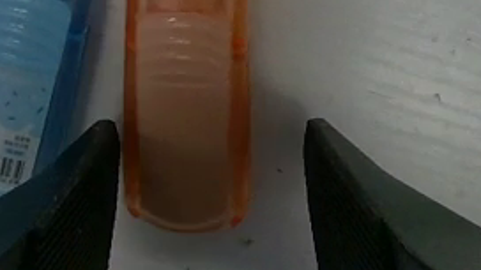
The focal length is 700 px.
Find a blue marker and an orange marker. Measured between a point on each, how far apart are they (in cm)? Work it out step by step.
Blue marker: pixel (22, 32), depth ≈ 14.2 cm
Orange marker: pixel (188, 157), depth ≈ 14.0 cm
Gap across the image ≈ 4.2 cm
Depth gap = 14.2 − 14.0 = 0.2 cm
Straight-line distance = √(gap across the image² + depth gap²) = √(4.2² + 0.2²) = 4.2 cm
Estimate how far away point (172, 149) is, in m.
0.139
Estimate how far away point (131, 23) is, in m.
0.137
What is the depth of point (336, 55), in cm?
15.6
